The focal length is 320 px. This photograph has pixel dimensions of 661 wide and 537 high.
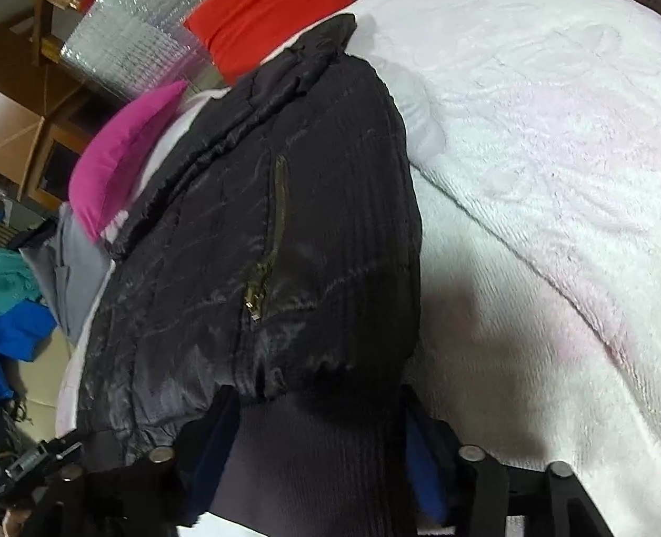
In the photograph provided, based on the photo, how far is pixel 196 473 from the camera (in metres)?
0.064

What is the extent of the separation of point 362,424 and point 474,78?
0.223 m

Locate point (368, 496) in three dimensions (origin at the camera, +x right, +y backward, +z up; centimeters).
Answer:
(1.4, -8.6, -7.4)

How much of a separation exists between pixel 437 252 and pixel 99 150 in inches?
28.30

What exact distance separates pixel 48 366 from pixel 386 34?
94.6 centimetres

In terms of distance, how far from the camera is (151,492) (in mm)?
53

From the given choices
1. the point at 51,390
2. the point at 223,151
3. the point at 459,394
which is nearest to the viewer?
the point at 459,394

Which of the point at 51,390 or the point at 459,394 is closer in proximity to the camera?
the point at 459,394

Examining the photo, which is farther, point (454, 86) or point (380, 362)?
point (454, 86)

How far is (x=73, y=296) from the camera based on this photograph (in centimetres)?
63.0

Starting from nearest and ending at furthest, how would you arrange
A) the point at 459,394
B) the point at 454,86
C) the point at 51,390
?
the point at 459,394 < the point at 454,86 < the point at 51,390

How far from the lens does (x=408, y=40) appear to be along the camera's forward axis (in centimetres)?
25.2

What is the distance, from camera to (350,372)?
0.109m

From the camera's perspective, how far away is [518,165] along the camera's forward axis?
0.439 ft

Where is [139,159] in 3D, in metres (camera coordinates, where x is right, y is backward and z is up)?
(-0.413, -0.589, 0.252)

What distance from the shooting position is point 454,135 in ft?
0.543

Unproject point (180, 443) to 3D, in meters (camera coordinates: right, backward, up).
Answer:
(-0.043, -0.076, -0.050)

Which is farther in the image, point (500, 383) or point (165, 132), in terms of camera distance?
point (165, 132)

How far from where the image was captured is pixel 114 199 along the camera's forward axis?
58.0 centimetres

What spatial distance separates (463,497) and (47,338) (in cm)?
93.7

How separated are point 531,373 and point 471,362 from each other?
25 mm

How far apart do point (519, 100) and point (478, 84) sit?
0.036m

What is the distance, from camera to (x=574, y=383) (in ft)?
0.271
